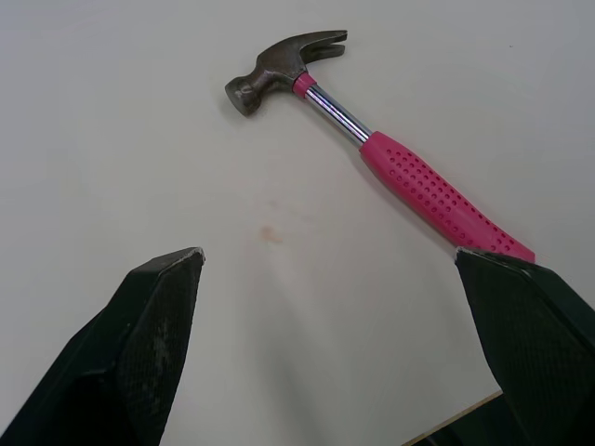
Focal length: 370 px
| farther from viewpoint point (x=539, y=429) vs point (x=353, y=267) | point (x=353, y=267) |
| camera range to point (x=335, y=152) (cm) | 20.0 |
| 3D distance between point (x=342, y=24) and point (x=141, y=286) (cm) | 20.8 |
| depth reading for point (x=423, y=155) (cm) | 19.7 |
